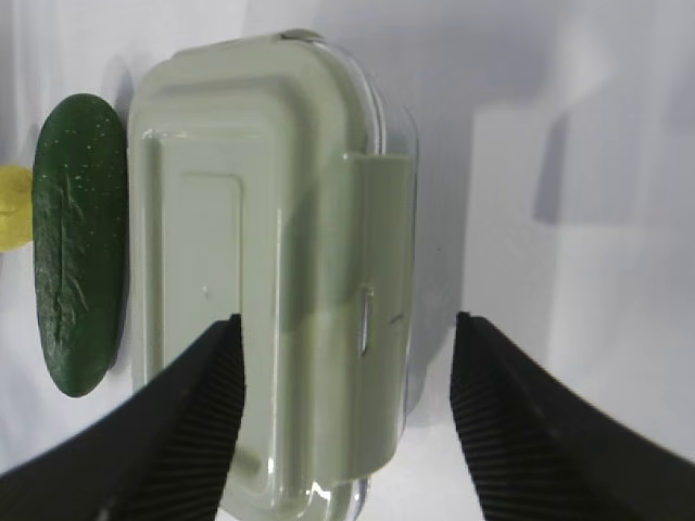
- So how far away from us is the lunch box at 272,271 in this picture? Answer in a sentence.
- The range from the camera to the lunch box at 272,271 is 14 centimeters.
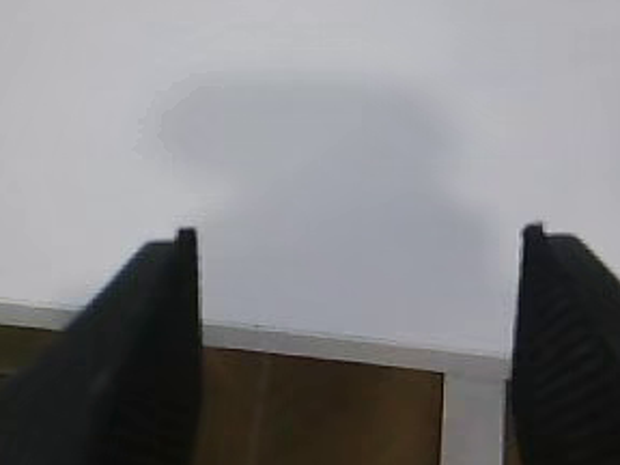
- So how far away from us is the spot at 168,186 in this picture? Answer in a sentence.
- The range from the camera to the spot at 168,186 is 35 centimeters.
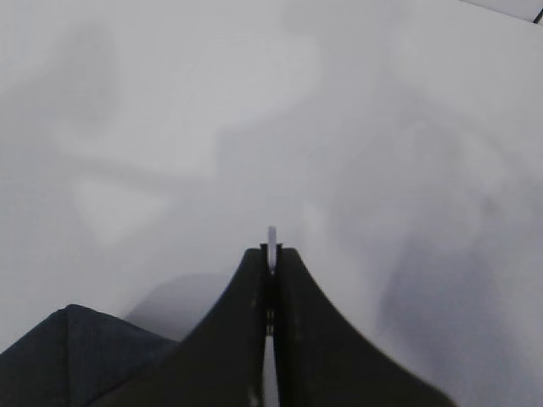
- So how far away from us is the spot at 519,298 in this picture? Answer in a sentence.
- The range from the camera to the spot at 519,298 is 23 centimeters.
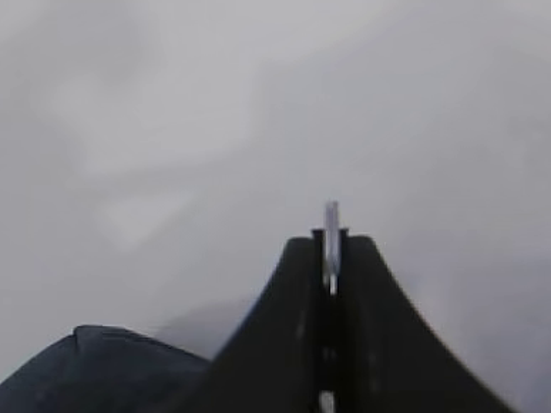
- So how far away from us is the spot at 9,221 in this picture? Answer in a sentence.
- The range from the camera to the spot at 9,221 is 33 centimeters.
